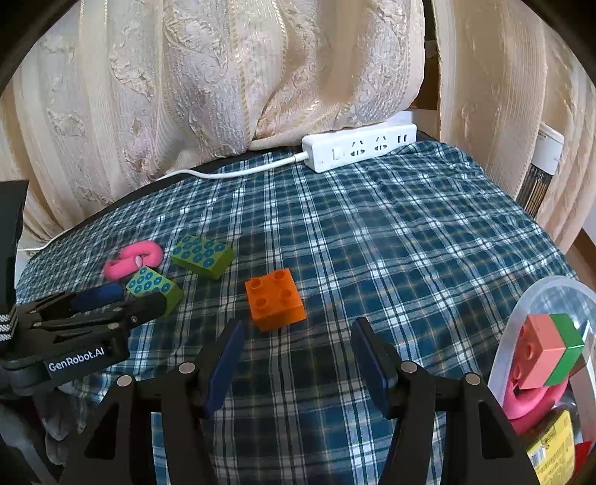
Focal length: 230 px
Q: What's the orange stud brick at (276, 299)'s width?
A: 3.2 cm.
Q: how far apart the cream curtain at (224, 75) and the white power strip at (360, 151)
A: 20.4 cm.
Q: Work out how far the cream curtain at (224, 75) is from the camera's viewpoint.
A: 19.7 cm.
